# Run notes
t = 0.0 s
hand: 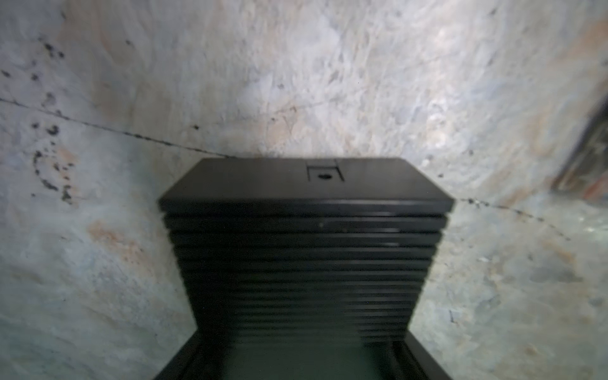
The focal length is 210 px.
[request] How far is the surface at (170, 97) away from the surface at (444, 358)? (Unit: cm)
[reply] 16.4cm
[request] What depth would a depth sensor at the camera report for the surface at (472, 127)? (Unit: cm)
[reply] 6.5cm
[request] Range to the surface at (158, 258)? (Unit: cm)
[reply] 9.8cm
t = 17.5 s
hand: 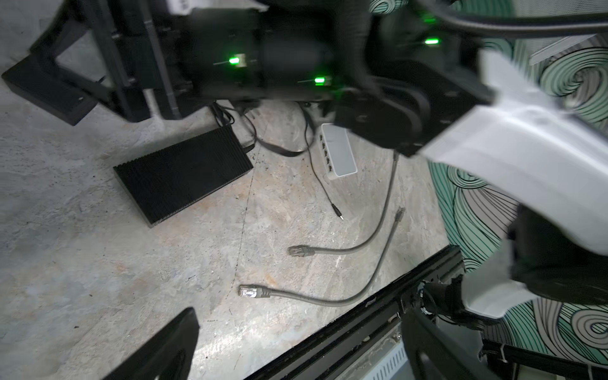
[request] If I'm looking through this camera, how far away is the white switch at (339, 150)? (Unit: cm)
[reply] 42.5cm
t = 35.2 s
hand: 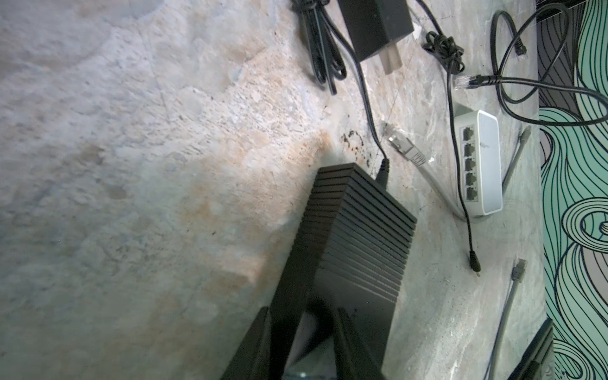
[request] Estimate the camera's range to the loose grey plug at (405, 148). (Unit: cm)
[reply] 16.9cm
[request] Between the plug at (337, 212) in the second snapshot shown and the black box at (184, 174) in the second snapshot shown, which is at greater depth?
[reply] the plug
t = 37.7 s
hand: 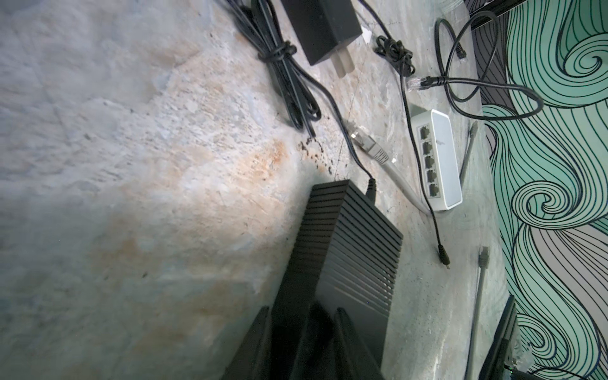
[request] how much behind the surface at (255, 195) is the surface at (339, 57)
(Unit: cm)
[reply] 3.4cm
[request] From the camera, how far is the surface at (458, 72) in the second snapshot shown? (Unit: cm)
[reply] 11.6cm
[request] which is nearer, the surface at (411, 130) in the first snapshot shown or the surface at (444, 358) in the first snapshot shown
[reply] the surface at (411, 130) in the first snapshot shown
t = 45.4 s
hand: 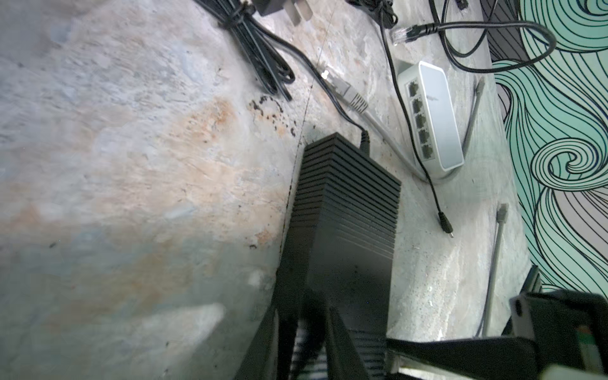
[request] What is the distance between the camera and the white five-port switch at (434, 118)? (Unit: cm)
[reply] 20.8cm
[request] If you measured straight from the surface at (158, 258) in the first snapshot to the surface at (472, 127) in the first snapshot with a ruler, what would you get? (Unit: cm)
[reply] 13.2cm
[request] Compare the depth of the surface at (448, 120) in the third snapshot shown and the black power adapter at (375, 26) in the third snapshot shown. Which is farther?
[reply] the surface at (448, 120) in the third snapshot shown
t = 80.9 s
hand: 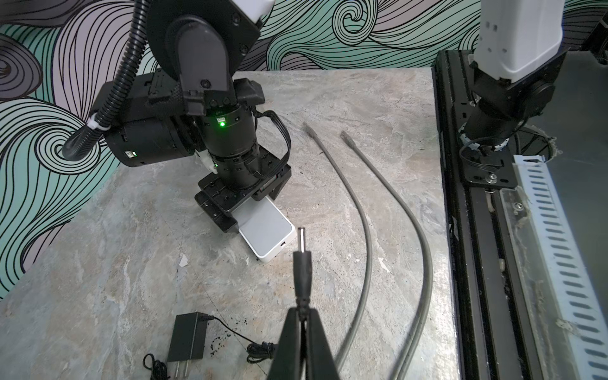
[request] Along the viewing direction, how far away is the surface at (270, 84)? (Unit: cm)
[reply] 61.3cm
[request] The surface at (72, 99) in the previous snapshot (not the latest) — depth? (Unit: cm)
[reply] 7.5cm
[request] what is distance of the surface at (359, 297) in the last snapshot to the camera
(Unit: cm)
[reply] 28.6cm
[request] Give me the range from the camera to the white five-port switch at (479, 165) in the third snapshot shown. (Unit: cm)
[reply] 21.8cm
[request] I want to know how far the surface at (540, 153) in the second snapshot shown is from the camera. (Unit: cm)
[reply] 12.7cm
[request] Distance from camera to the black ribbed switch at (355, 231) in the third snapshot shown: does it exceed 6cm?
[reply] yes
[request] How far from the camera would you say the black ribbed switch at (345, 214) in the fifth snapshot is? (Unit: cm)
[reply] 11.0cm
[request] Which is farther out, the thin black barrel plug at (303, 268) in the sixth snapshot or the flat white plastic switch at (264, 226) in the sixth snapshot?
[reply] the flat white plastic switch
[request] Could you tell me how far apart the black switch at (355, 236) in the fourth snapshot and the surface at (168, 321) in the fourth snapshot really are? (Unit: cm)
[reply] 8.4cm
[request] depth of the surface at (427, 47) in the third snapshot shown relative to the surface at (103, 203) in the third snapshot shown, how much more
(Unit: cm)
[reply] 12.6cm
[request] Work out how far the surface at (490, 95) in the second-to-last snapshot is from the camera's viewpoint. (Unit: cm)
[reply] 46.4cm
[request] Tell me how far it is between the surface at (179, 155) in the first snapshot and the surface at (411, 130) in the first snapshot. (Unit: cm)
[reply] 7.9cm
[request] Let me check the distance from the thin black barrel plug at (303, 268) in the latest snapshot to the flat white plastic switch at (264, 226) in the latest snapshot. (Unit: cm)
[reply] 24.1cm
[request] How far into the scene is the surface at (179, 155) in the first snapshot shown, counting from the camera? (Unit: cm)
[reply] 7.7cm
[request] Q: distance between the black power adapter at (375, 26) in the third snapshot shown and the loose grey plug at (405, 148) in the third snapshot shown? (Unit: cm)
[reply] 8.2cm
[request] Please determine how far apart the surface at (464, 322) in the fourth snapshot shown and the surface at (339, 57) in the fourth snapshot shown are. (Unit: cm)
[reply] 35.6cm
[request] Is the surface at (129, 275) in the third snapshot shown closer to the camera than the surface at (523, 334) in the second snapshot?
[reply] yes
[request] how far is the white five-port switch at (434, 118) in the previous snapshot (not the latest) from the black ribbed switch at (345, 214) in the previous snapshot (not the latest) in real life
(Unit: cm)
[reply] 16.6cm
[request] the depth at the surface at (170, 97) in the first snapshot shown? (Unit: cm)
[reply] 6.9cm
